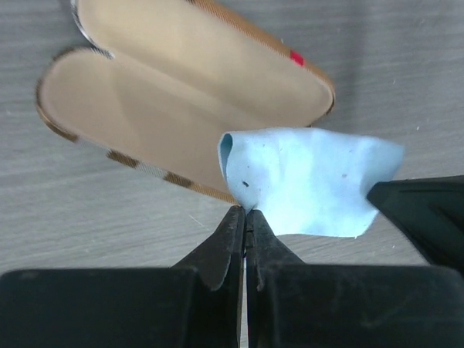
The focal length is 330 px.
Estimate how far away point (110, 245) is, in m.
0.248
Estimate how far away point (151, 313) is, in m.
0.031
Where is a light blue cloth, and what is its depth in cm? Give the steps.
Pixel: (303, 173)
Edge pixels: (307, 233), (311, 128)
Size in pixels = sqrt((311 - 307)**2 + (233 - 128)**2) = 105 px
Actual size ~ 5.8 cm
Depth = focal length * actual size / size in pixels = 330 * 5.8 / 105 = 18.2 cm
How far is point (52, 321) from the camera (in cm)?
3.1
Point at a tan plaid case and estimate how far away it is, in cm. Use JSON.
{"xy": [187, 76], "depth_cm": 22.1}
